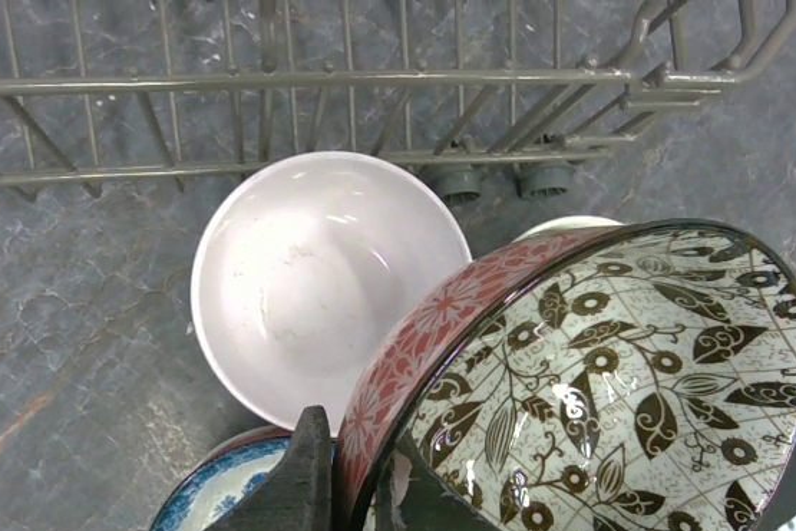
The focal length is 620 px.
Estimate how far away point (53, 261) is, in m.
0.326
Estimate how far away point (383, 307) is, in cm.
28.0
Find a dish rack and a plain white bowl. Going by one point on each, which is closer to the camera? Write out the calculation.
Dish rack: at (349, 82), depth ≈ 18.9 cm
Plain white bowl: at (332, 243), depth ≈ 27.6 cm
Depths: 18.9 < 27.6
Answer: dish rack
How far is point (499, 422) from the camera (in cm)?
17.3
